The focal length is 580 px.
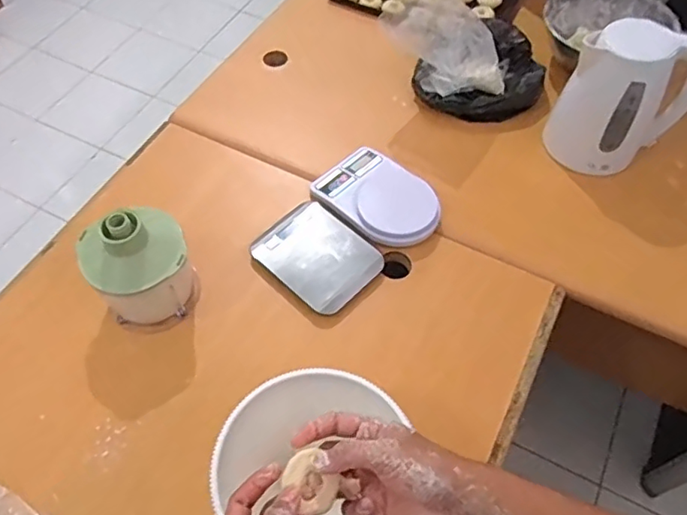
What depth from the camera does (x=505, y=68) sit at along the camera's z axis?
3.501 feet

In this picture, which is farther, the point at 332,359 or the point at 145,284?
the point at 332,359

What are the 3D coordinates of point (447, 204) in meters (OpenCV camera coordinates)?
(0.166, -0.084, 0.930)

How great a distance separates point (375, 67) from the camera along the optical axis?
111.1 cm

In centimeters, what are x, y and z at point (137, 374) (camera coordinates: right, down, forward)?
(-28.1, 16.0, 78.1)

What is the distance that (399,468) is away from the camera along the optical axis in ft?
1.383

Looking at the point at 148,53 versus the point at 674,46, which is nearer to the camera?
the point at 674,46

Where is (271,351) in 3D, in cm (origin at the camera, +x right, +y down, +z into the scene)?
(-10.2, 13.2, 80.9)

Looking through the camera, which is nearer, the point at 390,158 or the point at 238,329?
the point at 238,329

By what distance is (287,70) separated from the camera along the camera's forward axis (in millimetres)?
1107

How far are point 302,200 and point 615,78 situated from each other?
49.8 cm

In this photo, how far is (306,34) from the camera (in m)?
1.150

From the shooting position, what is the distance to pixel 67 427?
2.436 feet

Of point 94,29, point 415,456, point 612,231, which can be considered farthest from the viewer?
point 94,29

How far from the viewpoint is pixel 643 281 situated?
0.869 meters

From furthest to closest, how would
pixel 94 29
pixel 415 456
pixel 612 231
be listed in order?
pixel 94 29
pixel 612 231
pixel 415 456

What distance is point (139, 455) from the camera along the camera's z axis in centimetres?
72.3

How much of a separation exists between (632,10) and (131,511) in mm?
1163

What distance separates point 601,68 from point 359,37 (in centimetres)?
47.6

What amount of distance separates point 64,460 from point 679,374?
3.920 ft

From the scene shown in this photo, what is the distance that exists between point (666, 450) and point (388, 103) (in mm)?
1006

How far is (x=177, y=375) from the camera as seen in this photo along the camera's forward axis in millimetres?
783

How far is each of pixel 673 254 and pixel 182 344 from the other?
28.80 inches
